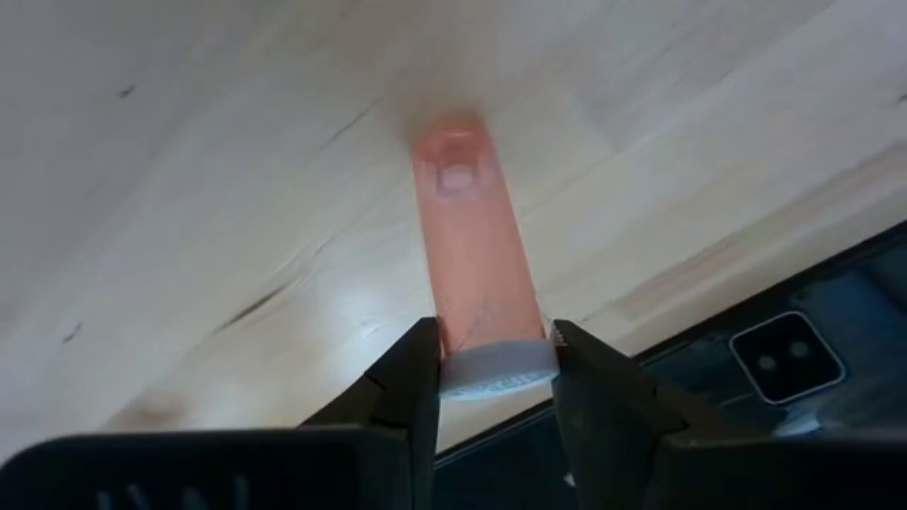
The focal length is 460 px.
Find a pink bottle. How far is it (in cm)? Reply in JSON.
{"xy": [499, 349], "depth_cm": 8.6}
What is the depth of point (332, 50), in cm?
9.2
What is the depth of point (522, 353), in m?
0.085
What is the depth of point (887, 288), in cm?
25.4
